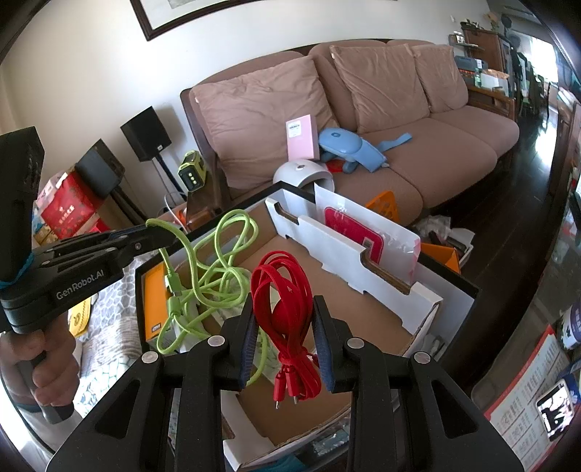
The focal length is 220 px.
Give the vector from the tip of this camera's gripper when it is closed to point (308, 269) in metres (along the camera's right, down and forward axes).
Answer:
(0.027, -0.003, 0.134)

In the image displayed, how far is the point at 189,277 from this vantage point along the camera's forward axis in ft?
0.928

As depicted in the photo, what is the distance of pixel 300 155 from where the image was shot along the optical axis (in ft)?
2.511

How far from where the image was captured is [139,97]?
0.765 metres

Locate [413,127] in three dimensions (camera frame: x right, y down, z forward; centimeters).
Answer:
(63.1, -55.9, 86.2)

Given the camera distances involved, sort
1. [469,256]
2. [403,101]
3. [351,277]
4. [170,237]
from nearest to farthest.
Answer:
1. [170,237]
2. [351,277]
3. [469,256]
4. [403,101]

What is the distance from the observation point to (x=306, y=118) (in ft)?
2.341

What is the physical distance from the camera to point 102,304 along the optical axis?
0.365 metres

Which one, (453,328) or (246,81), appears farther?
(246,81)

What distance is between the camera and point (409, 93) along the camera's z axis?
0.862 m

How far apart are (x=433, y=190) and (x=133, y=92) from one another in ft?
4.560

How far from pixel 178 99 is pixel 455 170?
127.8cm

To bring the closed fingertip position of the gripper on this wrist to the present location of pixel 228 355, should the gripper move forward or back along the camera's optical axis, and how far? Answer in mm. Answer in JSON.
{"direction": "back", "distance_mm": 54}

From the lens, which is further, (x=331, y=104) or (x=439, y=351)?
(x=331, y=104)

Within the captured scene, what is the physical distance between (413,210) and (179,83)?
117.5cm

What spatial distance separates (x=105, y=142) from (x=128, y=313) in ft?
3.438

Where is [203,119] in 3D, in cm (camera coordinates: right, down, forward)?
(-35.1, -52.5, 81.9)

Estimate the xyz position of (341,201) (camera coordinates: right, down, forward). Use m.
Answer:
(0.066, -0.046, 0.250)

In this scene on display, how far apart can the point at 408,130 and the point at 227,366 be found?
1135 mm

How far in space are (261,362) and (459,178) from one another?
877 millimetres

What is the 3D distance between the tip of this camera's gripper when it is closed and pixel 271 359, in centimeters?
9.7

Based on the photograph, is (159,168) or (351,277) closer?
(351,277)

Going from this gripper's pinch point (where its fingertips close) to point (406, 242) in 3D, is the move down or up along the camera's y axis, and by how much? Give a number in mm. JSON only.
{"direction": "up", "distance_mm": 35}

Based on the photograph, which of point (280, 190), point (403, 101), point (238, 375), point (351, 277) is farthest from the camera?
point (403, 101)

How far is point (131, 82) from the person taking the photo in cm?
69.6

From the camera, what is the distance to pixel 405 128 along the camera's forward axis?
86.8cm

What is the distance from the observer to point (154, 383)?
0.052m
